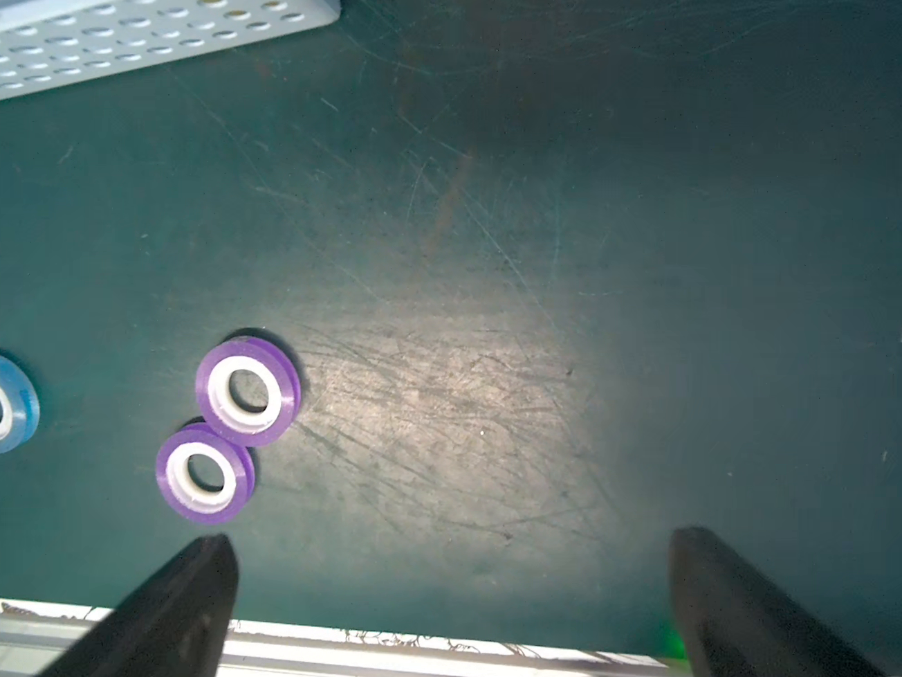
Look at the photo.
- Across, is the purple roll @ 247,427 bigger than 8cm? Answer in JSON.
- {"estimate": false}
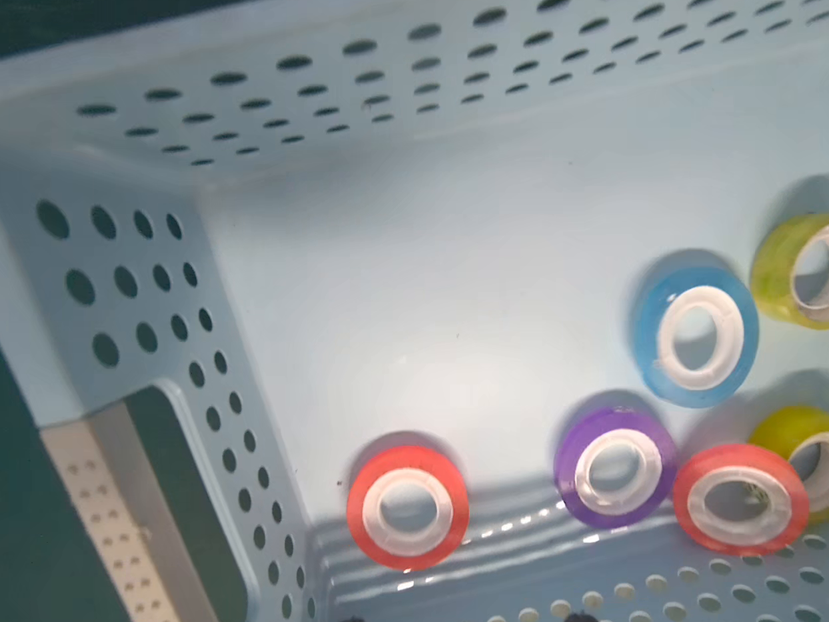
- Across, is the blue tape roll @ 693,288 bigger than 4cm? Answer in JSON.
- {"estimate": true}
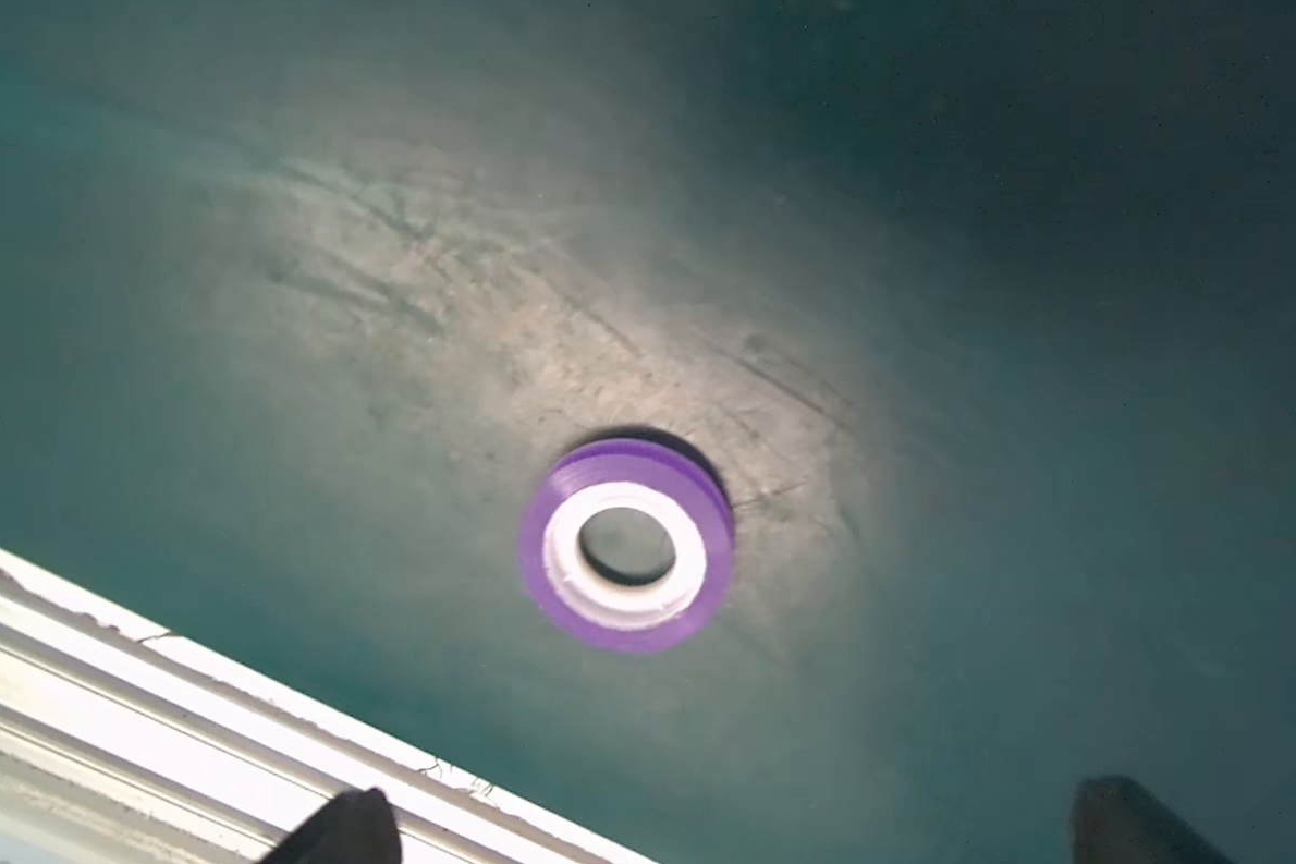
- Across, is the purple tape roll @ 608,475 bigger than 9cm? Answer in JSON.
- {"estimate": false}
